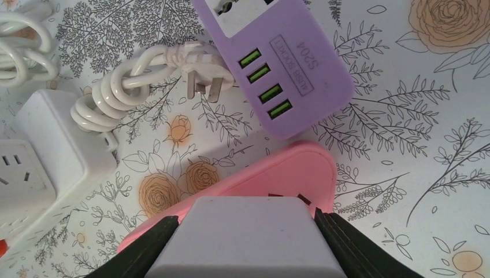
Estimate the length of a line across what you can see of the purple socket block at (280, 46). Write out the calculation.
Physical span ≈ 4.8 cm
Opposite edges: (233, 74), (318, 24)
Apparent span = √((318 - 233)² + (74 - 24)²) = 99 px
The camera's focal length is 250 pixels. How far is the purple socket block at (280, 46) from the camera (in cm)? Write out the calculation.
Depth = focal length · physical span / apparent span = 250 · 4.8 / 99 = 12.1 cm
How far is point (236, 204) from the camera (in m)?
0.10
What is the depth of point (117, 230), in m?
0.20
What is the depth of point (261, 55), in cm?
12.7
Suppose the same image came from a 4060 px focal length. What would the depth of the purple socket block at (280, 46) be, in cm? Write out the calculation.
Depth = focal length · physical span / apparent span = 4060 · 4.8 / 99 = 196.8 cm
